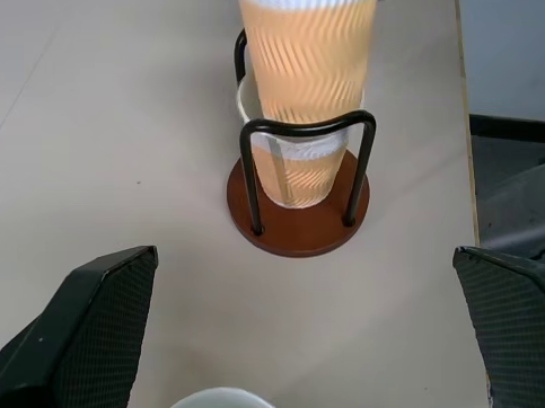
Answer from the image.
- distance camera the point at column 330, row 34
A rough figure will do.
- 19 centimetres
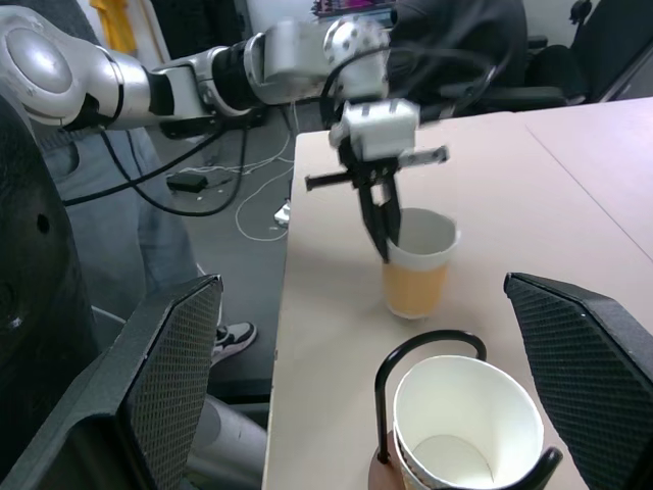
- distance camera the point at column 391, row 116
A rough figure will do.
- 30 centimetres
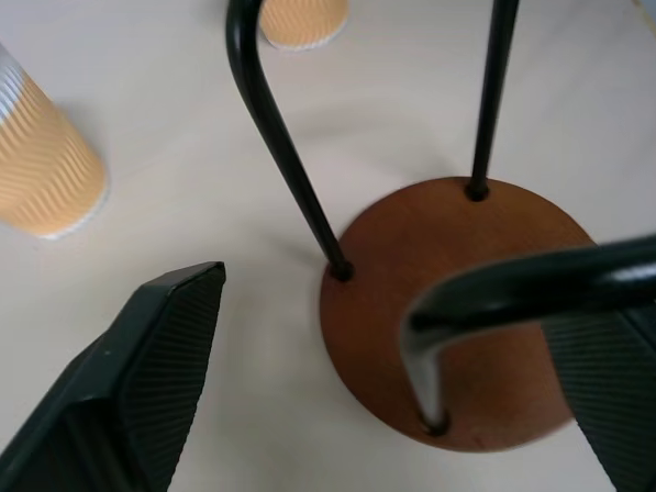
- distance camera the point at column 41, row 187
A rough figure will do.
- 20 centimetres
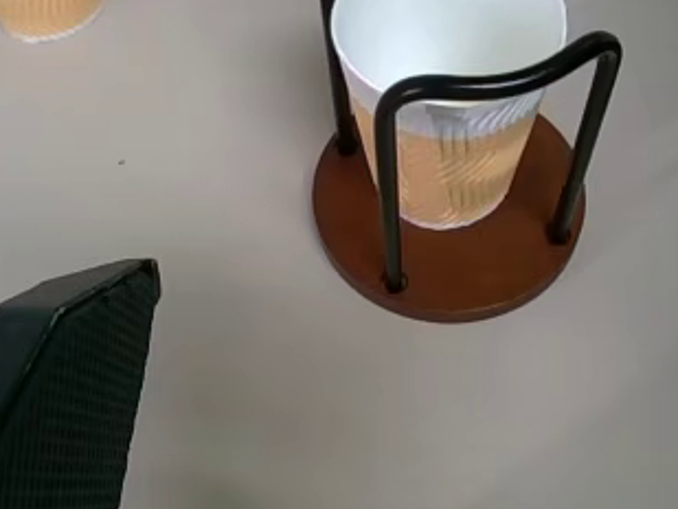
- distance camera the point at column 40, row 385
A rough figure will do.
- 7 centimetres
